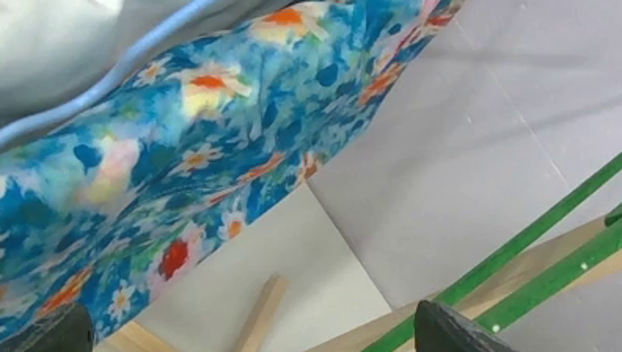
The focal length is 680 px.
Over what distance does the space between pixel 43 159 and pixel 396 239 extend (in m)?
0.500

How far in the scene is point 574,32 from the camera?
51.3 centimetres

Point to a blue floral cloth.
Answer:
(146, 206)

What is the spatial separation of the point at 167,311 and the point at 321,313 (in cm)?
16.1

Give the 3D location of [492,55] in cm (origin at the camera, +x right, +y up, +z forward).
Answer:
(14.1, 9.3, 55.4)

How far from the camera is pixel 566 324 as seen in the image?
1.975 ft

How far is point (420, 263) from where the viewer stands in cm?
67.5

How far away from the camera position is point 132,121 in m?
0.232

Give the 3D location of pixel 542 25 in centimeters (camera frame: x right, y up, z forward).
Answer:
(16.9, 10.9, 52.4)

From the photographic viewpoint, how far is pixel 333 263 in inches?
27.19

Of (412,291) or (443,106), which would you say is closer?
(443,106)

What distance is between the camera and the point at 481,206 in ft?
2.001

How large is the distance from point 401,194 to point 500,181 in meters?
0.101

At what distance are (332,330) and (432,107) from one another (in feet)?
0.753

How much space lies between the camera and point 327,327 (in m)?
0.650

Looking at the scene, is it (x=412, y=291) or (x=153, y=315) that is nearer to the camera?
(x=153, y=315)

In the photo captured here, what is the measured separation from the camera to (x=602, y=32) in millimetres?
502
